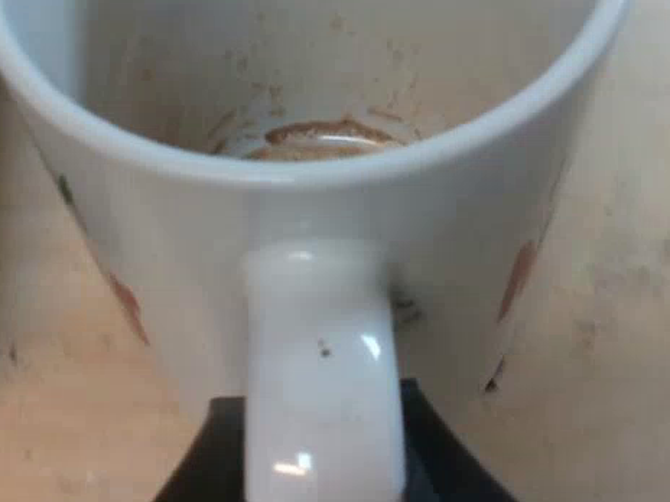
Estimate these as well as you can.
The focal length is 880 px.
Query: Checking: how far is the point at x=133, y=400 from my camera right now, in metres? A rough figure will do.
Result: Depth: 0.19 m.
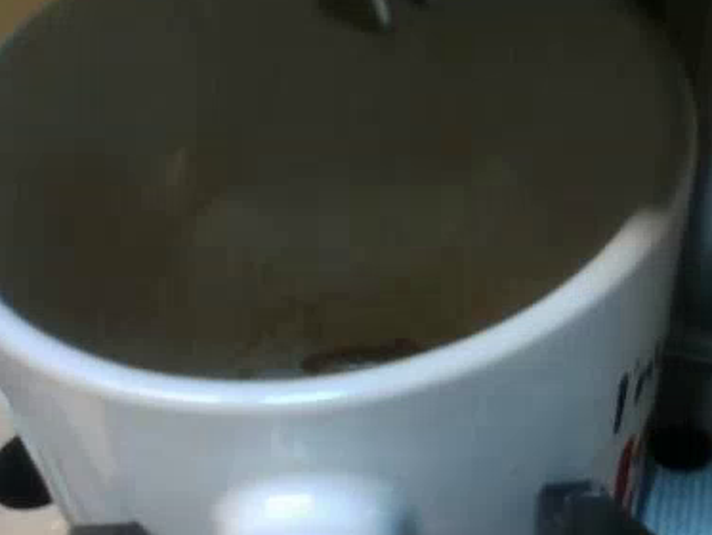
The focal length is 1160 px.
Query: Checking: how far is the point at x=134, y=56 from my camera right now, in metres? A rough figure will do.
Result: Depth: 0.15 m.
